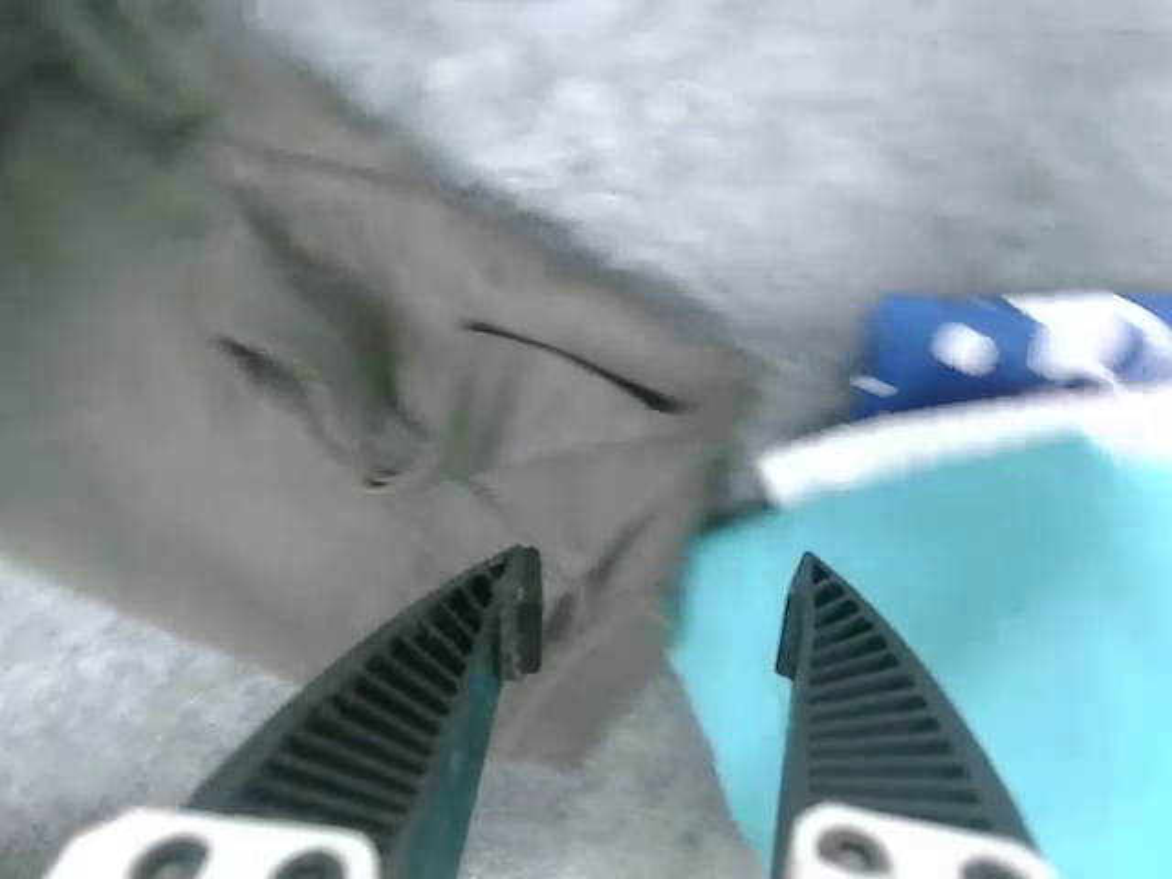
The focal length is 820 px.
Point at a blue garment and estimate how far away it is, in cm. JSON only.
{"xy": [1026, 350], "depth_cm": 20.6}
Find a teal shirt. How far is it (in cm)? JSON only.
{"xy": [916, 607], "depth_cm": 18.2}
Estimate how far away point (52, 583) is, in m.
0.219
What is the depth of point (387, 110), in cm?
20.0
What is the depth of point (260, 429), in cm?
21.5
